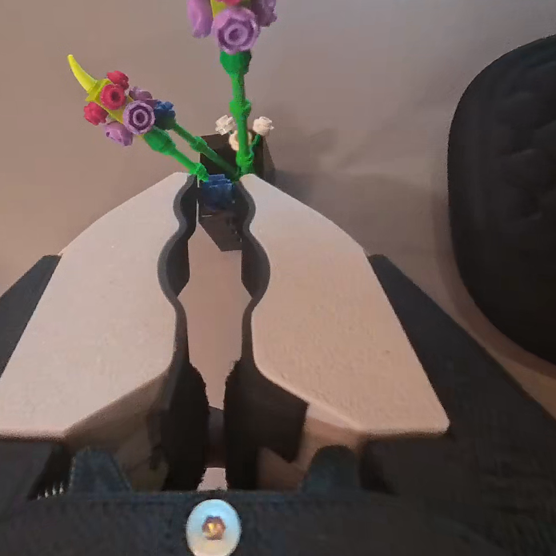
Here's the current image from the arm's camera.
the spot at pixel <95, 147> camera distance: 0.21m.
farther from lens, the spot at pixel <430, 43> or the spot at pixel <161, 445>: The spot at pixel <430, 43>.
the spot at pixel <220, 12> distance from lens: 0.08m.
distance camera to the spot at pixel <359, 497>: 0.06m.
